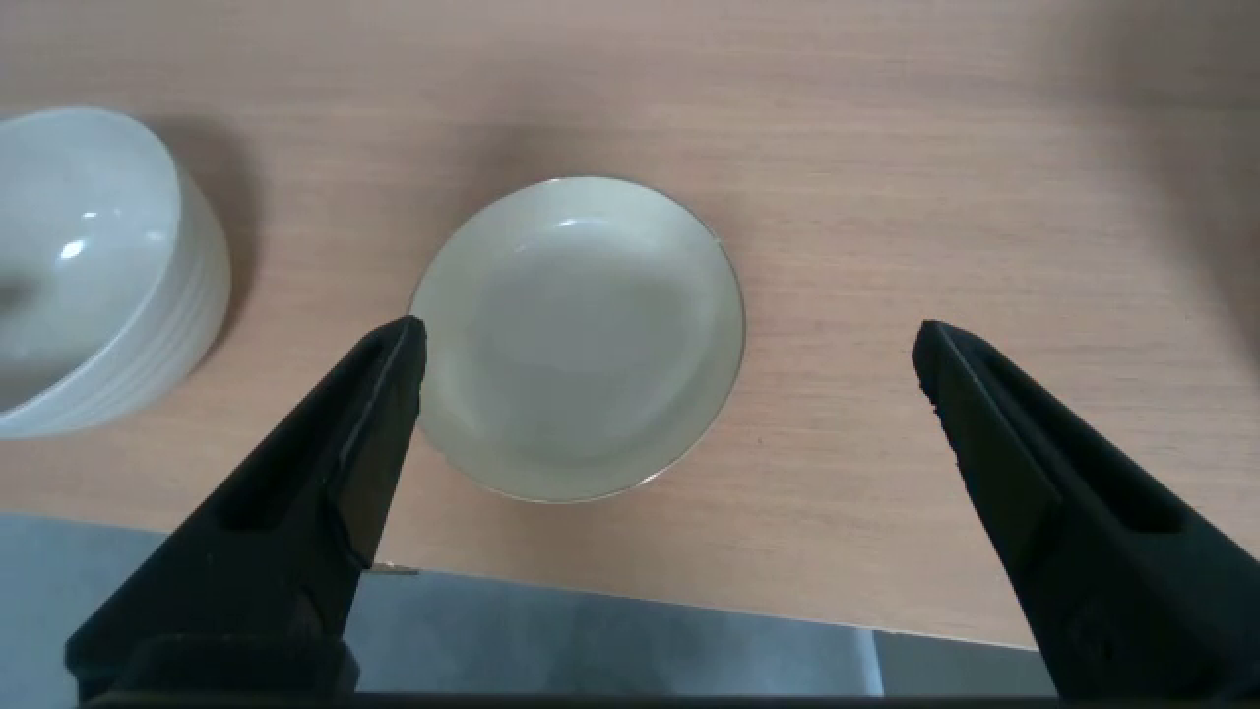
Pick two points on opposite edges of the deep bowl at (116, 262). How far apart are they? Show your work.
Physical span: about 14.6 cm
Opposite edges: (116, 113), (116, 418)
Apparent span = 418 - 113 = 305 px
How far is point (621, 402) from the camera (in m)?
0.30
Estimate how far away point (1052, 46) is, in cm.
32.4
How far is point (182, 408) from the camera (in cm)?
34.5
